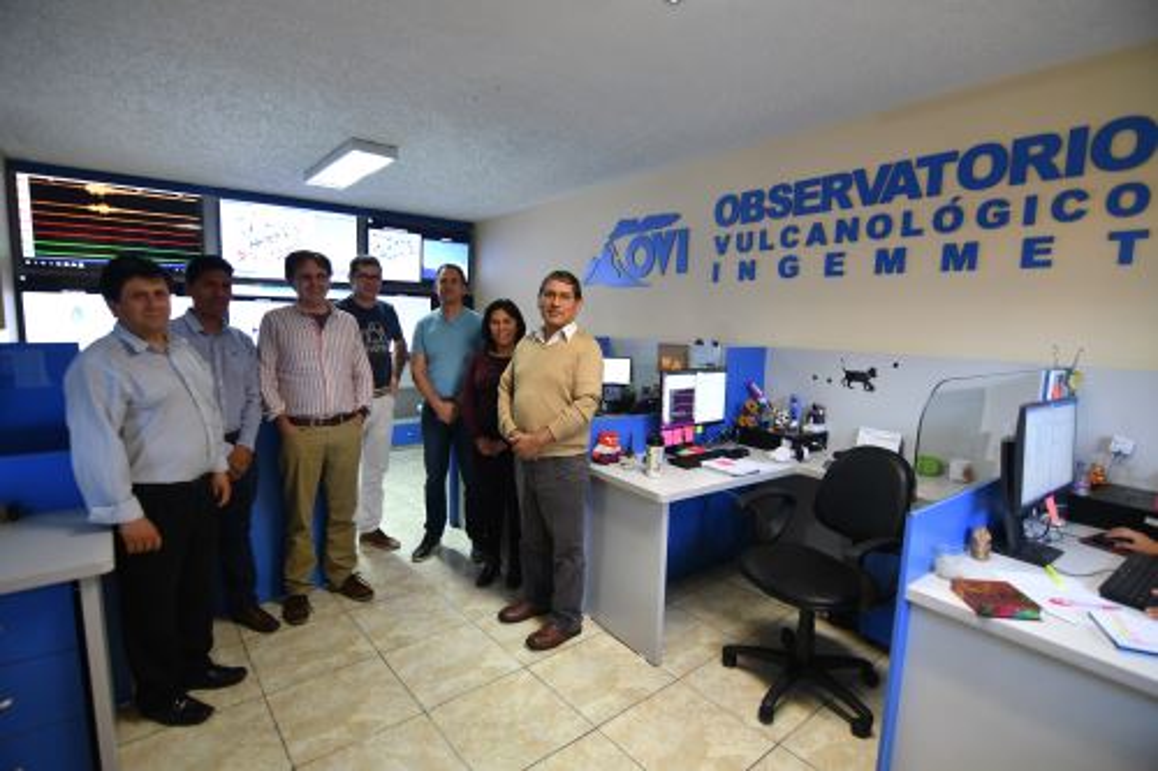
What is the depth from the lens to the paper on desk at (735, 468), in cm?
270.3
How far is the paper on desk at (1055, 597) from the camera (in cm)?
154.2
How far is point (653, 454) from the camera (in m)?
2.521
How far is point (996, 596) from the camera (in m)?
1.460
